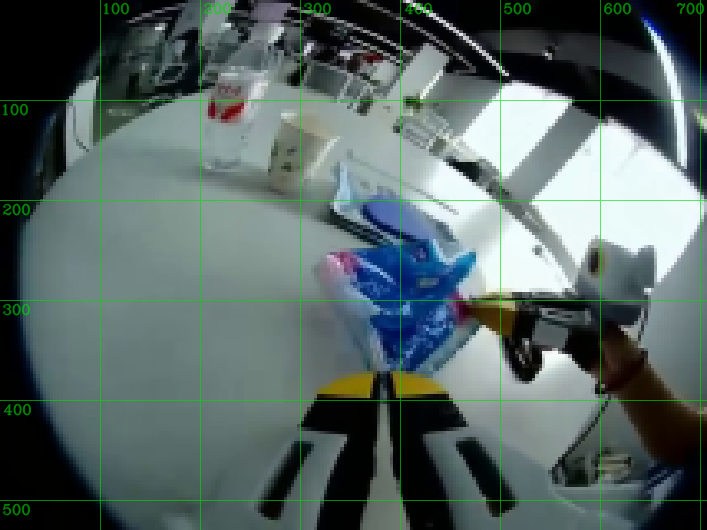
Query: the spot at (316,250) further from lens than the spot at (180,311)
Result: yes
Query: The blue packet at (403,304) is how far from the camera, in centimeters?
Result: 16.8 centimeters
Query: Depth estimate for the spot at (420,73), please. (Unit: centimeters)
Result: 385.3 centimeters
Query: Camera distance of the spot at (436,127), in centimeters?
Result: 270.2 centimeters
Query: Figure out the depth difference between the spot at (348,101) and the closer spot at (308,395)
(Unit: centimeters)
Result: 202.0 centimeters
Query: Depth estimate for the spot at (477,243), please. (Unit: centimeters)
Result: 47.4 centimeters
